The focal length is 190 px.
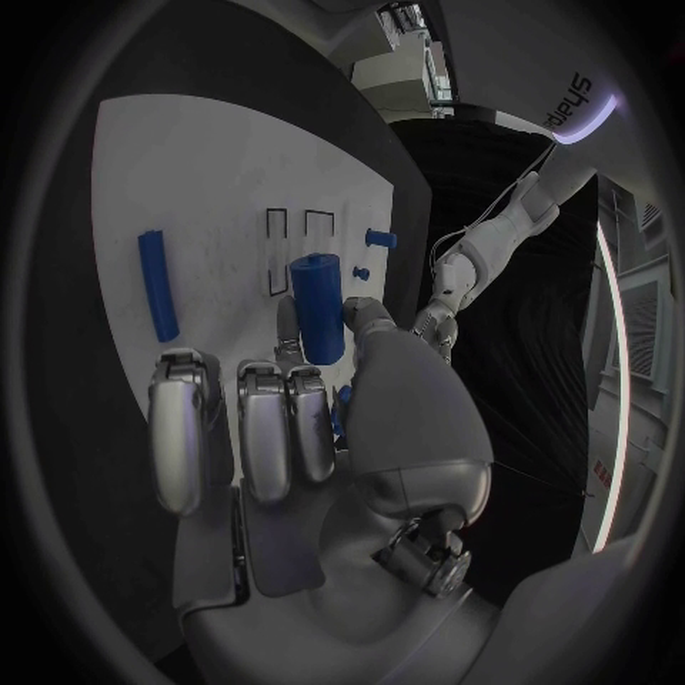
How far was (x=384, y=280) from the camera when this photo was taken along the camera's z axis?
358 millimetres

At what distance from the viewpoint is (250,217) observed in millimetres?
124

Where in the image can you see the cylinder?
(317, 306)

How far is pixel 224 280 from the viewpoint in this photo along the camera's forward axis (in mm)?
123

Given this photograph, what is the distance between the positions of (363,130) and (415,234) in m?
0.348

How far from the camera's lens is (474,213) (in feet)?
3.010

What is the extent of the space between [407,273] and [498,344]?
0.692m

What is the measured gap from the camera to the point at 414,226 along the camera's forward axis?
0.460m

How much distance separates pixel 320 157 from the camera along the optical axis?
0.157 meters

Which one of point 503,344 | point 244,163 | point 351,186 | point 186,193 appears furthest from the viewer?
point 503,344

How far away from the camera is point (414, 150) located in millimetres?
1016

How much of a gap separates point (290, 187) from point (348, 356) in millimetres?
217

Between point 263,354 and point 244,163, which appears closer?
point 244,163

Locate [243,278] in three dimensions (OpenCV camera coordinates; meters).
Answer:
(-0.073, -0.039, 0.135)

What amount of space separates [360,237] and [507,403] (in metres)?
0.990

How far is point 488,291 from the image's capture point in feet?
2.597

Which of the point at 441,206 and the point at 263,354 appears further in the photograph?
the point at 441,206

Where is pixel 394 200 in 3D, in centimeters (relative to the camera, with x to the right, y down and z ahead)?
(10.9, -21.6, 31.9)
